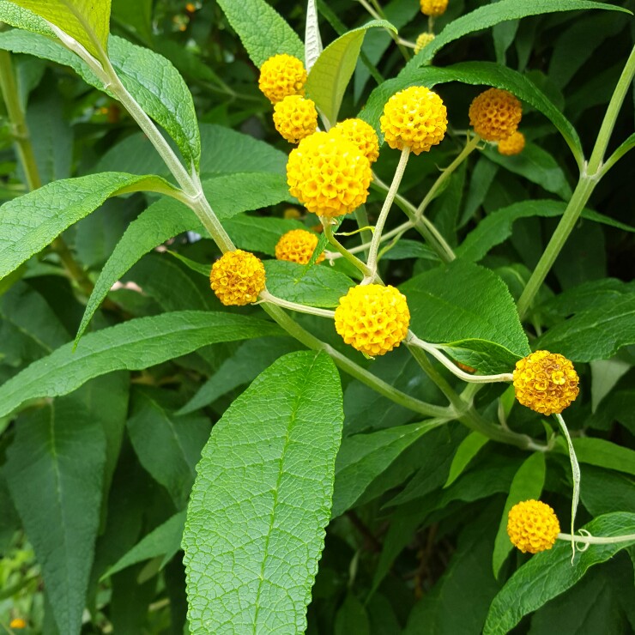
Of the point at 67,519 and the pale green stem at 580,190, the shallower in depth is the pale green stem at 580,190.
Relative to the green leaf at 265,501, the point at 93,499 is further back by 15.3 cm.
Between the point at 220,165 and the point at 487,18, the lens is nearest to the point at 487,18.
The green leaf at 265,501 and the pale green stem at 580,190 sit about 14.1 cm from each other.
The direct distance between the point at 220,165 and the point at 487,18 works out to 14.2 cm.
